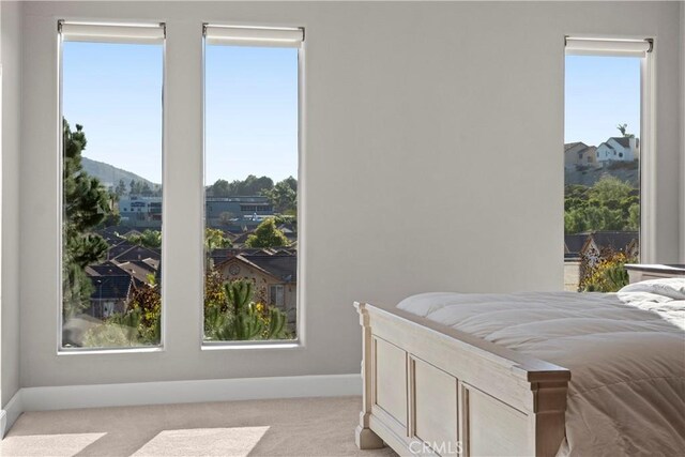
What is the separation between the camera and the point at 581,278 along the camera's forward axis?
5.36 meters

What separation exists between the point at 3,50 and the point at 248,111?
61.3 inches

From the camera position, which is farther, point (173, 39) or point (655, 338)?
point (173, 39)

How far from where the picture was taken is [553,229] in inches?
205

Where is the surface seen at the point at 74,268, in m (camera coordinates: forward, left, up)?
(4.82, 1.70, -0.25)

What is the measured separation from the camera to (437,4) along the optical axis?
5109mm

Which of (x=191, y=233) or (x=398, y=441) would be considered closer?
(x=398, y=441)

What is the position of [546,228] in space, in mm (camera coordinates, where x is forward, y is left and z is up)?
(5211, -1400, 0)

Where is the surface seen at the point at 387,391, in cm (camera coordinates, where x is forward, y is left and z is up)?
(345, -21, -74)

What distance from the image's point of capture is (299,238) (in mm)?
5070

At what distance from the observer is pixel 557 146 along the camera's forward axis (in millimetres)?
5230

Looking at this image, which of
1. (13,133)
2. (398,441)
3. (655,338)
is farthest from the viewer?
(13,133)

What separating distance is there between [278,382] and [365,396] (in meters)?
1.30

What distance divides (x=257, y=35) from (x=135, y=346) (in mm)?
2166

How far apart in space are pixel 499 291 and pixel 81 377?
9.07ft

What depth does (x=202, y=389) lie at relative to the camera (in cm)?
481

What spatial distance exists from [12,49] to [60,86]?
443mm

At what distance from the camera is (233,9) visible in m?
4.89

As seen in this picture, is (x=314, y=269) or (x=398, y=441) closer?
(x=398, y=441)

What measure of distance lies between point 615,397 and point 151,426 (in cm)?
293

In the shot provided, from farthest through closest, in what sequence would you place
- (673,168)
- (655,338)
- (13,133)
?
(673,168) > (13,133) > (655,338)

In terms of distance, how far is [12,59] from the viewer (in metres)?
4.39

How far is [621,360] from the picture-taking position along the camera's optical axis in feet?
6.75
